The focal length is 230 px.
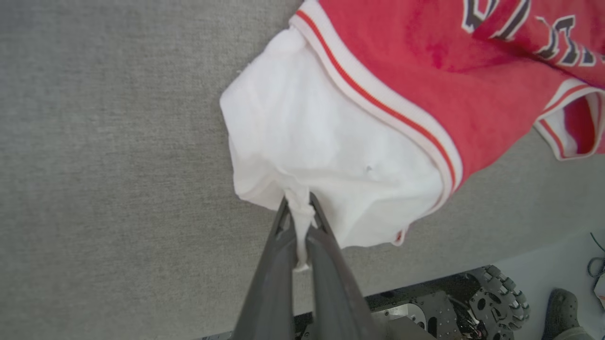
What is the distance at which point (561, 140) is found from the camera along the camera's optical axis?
160mm

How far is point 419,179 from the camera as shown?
0.321 feet

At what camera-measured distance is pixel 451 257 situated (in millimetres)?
152

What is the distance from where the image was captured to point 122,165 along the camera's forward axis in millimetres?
103

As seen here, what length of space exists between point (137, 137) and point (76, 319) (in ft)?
0.333

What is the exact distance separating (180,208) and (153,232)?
0.057 ft

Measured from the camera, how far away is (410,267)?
14.7cm

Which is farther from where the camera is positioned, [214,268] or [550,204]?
[550,204]

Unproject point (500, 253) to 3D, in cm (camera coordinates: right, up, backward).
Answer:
(14.2, -6.5, -16.0)

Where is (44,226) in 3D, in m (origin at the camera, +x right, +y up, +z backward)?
(-0.116, -0.029, -0.098)

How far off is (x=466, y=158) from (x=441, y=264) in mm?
86

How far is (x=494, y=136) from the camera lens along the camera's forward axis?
0.113m

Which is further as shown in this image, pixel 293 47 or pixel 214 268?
pixel 214 268

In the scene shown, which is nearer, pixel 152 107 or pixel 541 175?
pixel 152 107

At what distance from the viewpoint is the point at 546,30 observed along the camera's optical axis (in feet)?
0.419

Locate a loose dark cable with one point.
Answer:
[596,264]

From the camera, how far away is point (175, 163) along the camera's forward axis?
10.8cm

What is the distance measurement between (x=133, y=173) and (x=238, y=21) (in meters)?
0.086
